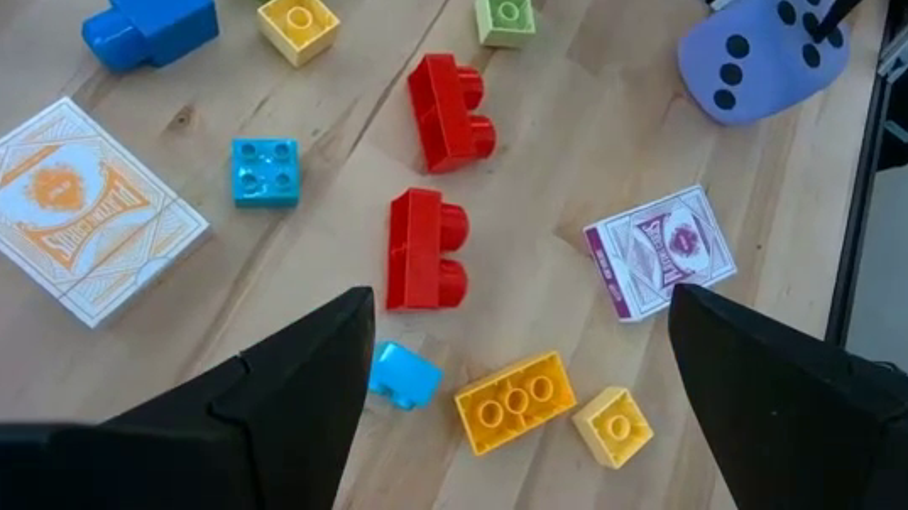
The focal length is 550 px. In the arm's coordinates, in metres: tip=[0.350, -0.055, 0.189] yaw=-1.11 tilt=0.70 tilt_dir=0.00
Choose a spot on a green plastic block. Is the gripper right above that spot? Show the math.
Green plastic block: pixel (503, 4)
Spot straight below the gripper: (364, 340)
Gap right in the image: about 0.075 m
Gap up in the image: about 0.210 m
Image right, in the arm's axes = (cos(yaw), sin(yaw)) = (cos(-1.11), sin(-1.11)) = (0.445, -0.896)
Image up, in the arm's axes = (-sin(yaw), cos(yaw)) = (0.896, 0.445)
Move = gap right * image right + gap up * image up = 0.075 * (0.445, -0.896) + 0.210 * (0.896, 0.445) = (0.222, 0.026) m
Goal = tip + move = (0.350, -0.055) + (0.222, 0.026) = (0.572, -0.029) m
Length of the move = sqrt(0.222^2 + 0.026^2) = 0.224 m
Lined up (within 0.02 m)? 0.224 >= 0.02, so no
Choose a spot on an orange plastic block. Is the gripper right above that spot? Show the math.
Orange plastic block: pixel (514, 399)
Spot straight below the gripper: (364, 340)
Gap right in the image: about 0.079 m
Gap up in the image: about -0.032 m
Image right, in the arm's axes = (cos(yaw), sin(yaw)) = (cos(-1.11), sin(-1.11)) = (0.445, -0.896)
Image up, in the arm's axes = (-sin(yaw), cos(yaw)) = (0.896, 0.445)
Move = gap right * image right + gap up * image up = 0.079 * (0.445, -0.896) + (-0.032) * (0.896, 0.445) = (0.006, -0.085) m
Goal = tip + move = (0.350, -0.055) + (0.006, -0.085) = (0.356, -0.140) m
Length of the move = sqrt(0.006^2 + (-0.085)^2) = 0.085 m
Lined up (within 0.02 m)? 0.085 >= 0.02, so no
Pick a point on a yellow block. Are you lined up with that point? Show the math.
Yellow block: pixel (612, 426)
Spot straight below the gripper: (364, 340)
Gap right in the image: about 0.141 m
Gap up in the image: about -0.049 m
Image right, in the arm's axes = (cos(yaw), sin(yaw)) = (cos(-1.11), sin(-1.11)) = (0.445, -0.896)
Image up, in the arm's axes = (-sin(yaw), cos(yaw)) = (0.896, 0.445)
Move = gap right * image right + gap up * image up = 0.141 * (0.445, -0.896) + (-0.049) * (0.896, 0.445) = (0.019, -0.148) m
Goal = tip + move = (0.350, -0.055) + (0.019, -0.148) = (0.369, -0.203) m
Length of the move = sqrt(0.019^2 + (-0.148)^2) = 0.149 m
Lined up (within 0.02 m)? 0.149 >= 0.02, so no
